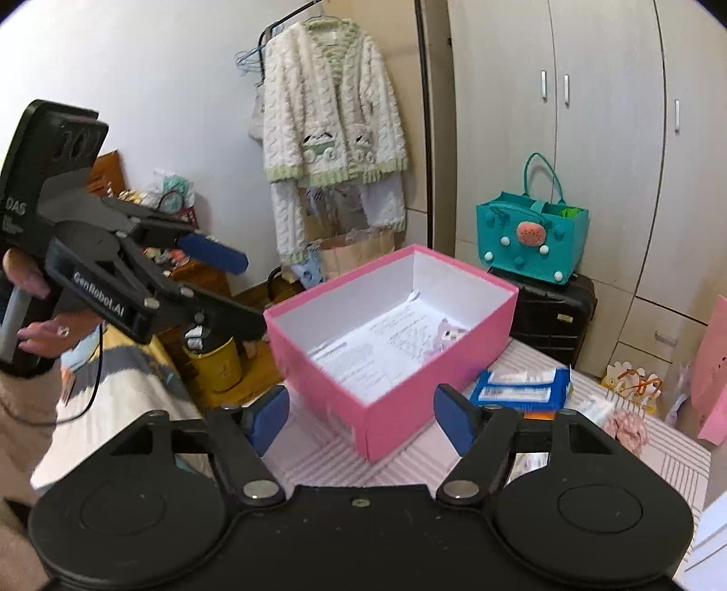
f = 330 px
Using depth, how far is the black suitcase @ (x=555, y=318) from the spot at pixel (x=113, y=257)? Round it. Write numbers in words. One hundred two centimetres
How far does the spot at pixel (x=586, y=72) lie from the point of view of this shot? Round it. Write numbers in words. Sixty-one centimetres
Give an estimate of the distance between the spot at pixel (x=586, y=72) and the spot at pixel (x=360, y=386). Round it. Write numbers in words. One hundred five centimetres
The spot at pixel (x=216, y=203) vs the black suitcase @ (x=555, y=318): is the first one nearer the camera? No
